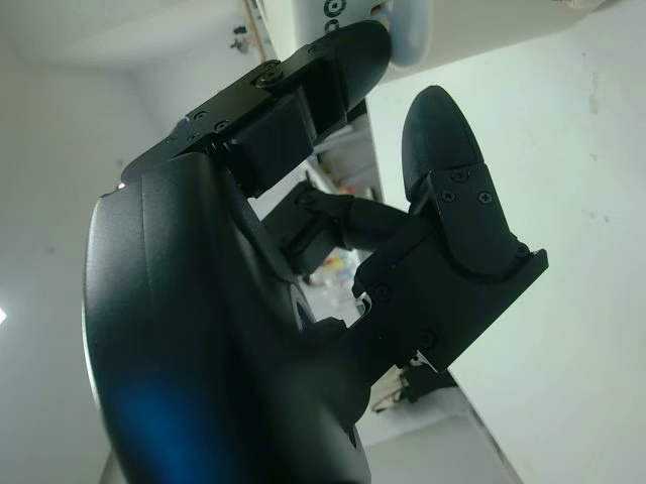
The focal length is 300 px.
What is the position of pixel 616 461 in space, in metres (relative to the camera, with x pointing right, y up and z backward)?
(0.258, -0.195, -0.240)

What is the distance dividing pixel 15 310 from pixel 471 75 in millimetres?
3071

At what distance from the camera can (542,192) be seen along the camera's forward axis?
0.720 ft

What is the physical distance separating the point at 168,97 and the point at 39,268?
7.792 ft

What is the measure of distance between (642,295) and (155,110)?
14.359 feet

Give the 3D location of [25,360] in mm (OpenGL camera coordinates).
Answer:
(-2123, -926, -2140)

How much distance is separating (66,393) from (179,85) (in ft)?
10.981

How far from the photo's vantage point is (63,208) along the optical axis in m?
2.533

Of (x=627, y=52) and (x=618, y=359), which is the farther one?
(x=618, y=359)

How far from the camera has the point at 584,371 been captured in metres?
0.245

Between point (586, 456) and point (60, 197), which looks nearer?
point (586, 456)

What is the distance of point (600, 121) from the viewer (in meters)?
0.167

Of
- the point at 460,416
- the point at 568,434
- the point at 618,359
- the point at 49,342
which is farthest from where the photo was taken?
the point at 49,342

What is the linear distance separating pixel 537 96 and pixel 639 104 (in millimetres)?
59

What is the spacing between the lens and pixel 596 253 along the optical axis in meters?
0.198

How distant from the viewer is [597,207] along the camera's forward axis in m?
0.186

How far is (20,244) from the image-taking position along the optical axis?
2.229 metres

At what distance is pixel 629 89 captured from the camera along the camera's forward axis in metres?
0.148

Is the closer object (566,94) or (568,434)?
(566,94)

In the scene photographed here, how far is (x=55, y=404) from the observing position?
224.7 centimetres

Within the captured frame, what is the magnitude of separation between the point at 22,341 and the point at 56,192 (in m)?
1.202

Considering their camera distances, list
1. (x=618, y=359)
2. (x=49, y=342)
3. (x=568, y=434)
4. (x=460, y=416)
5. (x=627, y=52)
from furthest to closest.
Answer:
(x=49, y=342), (x=460, y=416), (x=568, y=434), (x=618, y=359), (x=627, y=52)

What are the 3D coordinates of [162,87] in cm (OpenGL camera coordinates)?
(-186.2, 178.9, -363.1)
